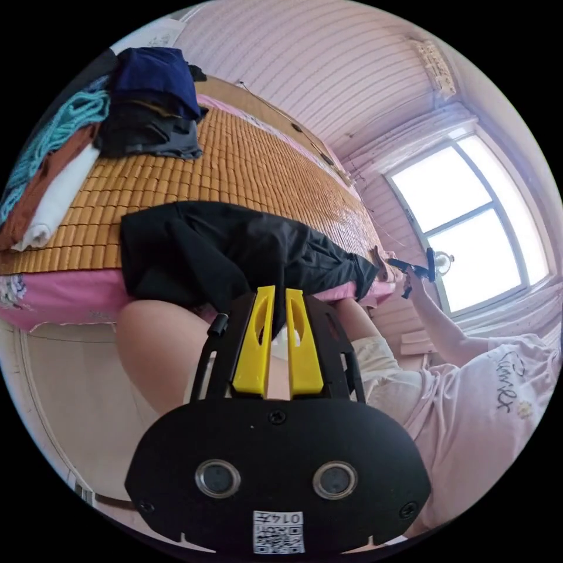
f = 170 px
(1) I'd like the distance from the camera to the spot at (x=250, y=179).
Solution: 0.443 meters
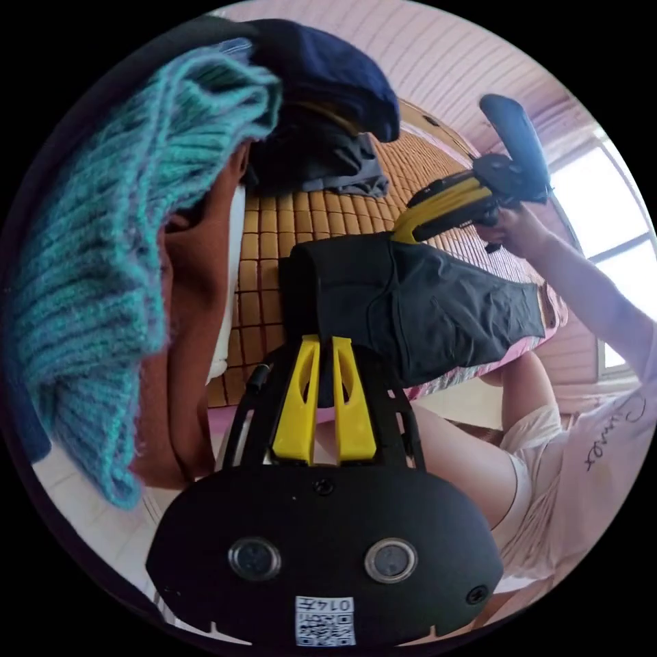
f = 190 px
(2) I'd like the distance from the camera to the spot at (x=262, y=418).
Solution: 0.069 meters
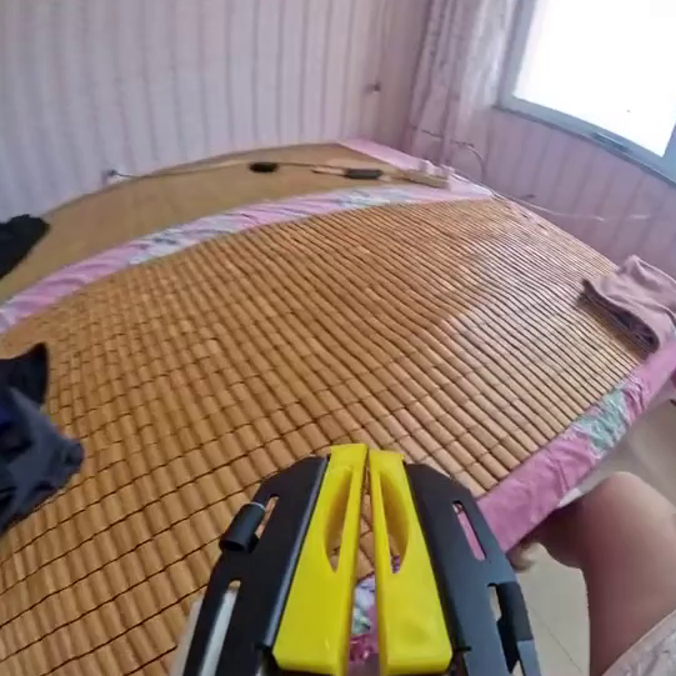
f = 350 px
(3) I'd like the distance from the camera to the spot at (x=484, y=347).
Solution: 0.604 meters
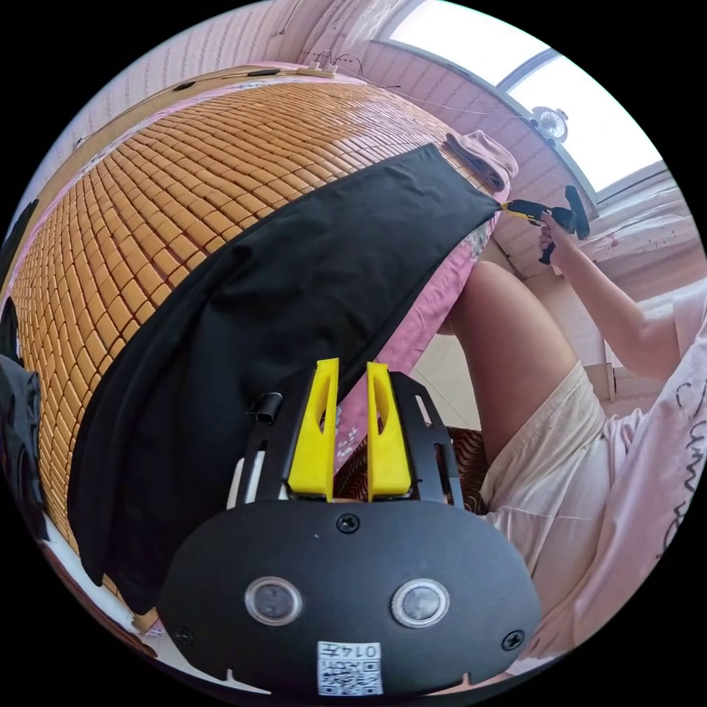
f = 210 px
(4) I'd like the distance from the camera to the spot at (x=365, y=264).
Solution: 0.219 meters
